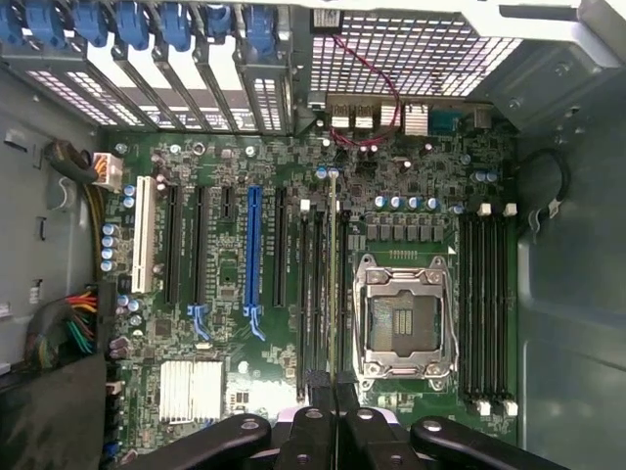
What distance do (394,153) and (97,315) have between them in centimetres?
25.1

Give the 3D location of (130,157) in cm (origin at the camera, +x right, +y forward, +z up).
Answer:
(-14.2, 29.9, 6.4)

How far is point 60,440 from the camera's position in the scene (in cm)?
21.6

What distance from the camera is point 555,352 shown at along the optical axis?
0.259 meters

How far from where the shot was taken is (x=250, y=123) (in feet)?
0.915

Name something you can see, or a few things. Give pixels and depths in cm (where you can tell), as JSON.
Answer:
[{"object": "ram", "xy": [333, 284]}, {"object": "CPU socket", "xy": [403, 321], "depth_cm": 29.5}]

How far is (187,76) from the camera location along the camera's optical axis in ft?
0.692

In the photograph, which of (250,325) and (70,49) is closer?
(70,49)

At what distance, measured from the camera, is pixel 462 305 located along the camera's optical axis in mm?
296

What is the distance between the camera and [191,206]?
0.298 m

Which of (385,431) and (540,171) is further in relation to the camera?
(540,171)

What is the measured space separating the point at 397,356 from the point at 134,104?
25.6 cm

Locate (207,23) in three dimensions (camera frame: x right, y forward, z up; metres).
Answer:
(-0.051, 0.186, 0.105)

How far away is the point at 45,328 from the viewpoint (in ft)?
0.732

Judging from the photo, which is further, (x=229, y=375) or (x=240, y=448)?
(x=229, y=375)

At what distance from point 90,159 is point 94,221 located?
47 mm

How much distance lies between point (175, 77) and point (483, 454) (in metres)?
0.220

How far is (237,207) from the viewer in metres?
0.299
